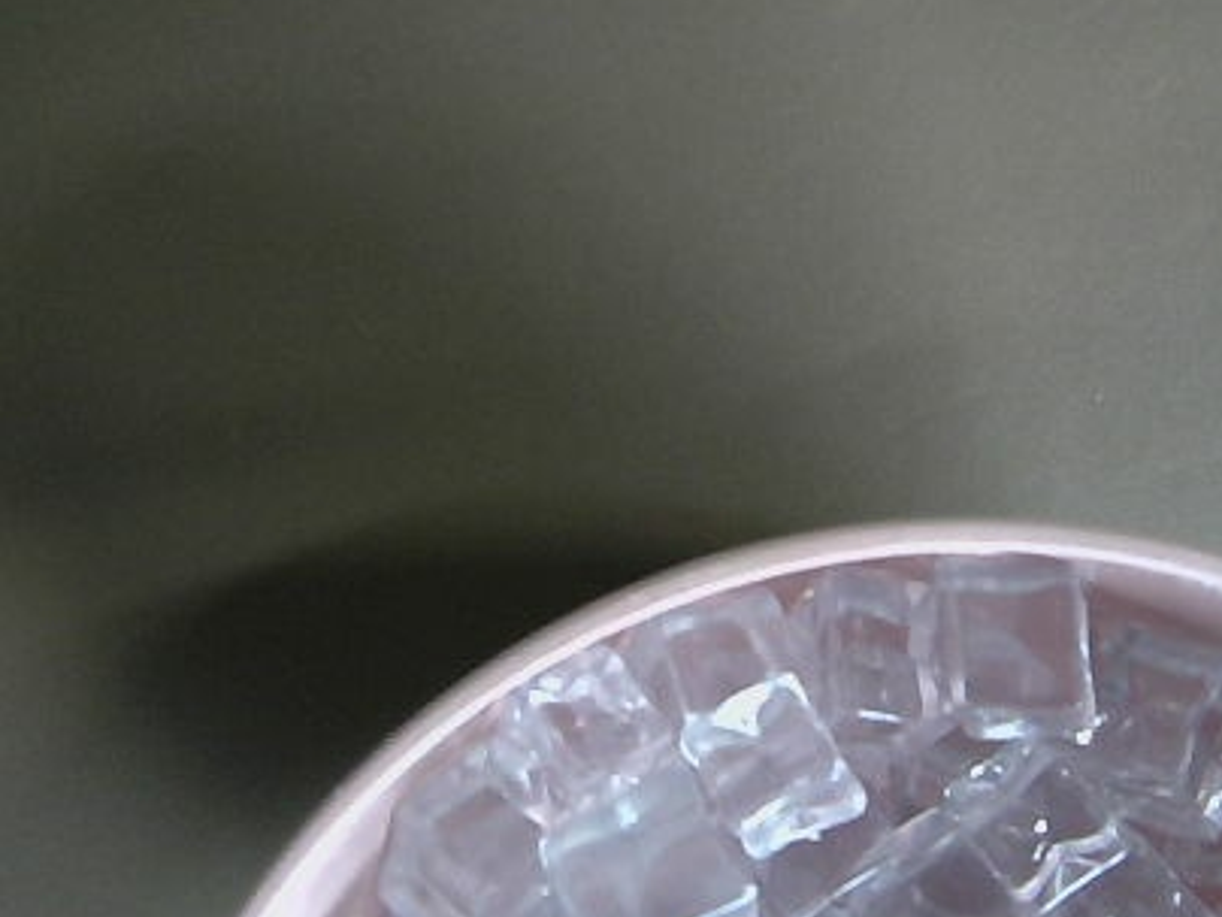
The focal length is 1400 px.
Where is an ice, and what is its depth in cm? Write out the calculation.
Pixel: (1002, 621)
Edge pixels: (1007, 558), (1007, 736)
Span in the image = 736 - 558 = 178 px
Actual span ≈ 2.7 cm
Distance = focal length * actual span / span in the image = 1400 * 2.7 / 178 = 21.2 cm
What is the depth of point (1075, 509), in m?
0.261
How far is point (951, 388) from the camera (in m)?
0.259
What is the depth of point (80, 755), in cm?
26.1
